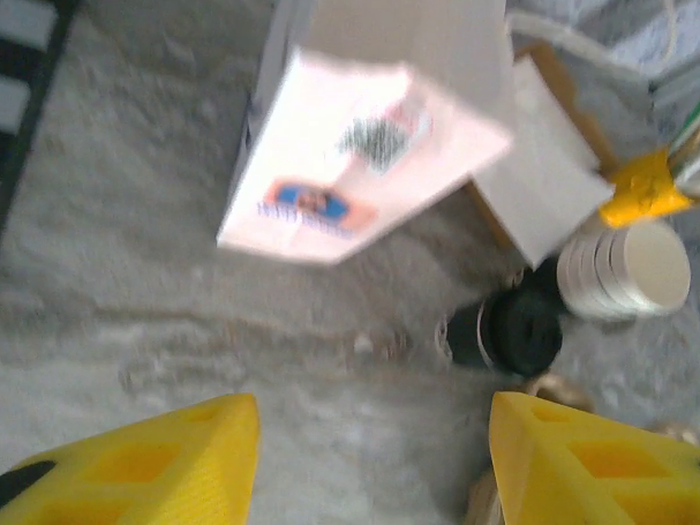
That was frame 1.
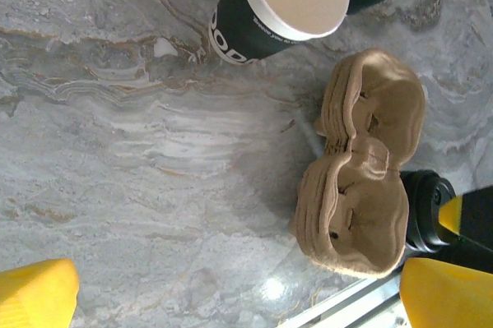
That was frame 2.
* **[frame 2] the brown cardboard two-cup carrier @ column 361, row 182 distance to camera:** 31.3 cm
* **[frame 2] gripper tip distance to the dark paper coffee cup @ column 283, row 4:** 18.9 cm
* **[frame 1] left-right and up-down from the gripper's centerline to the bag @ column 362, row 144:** 0.6 cm left, 1.6 cm up
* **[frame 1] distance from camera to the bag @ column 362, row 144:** 24.7 cm
